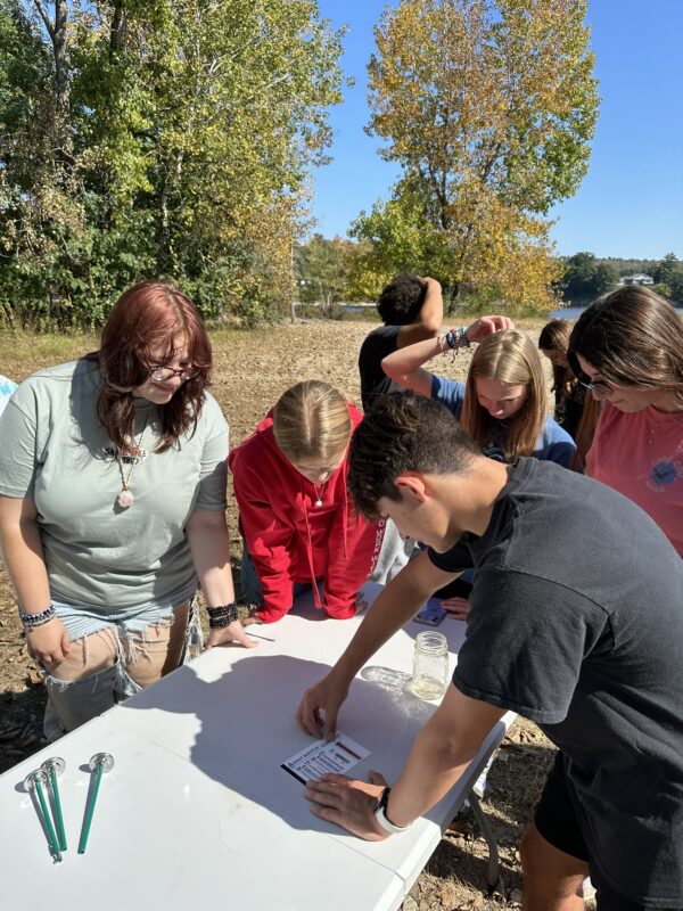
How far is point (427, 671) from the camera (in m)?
1.728
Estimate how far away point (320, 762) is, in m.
1.434
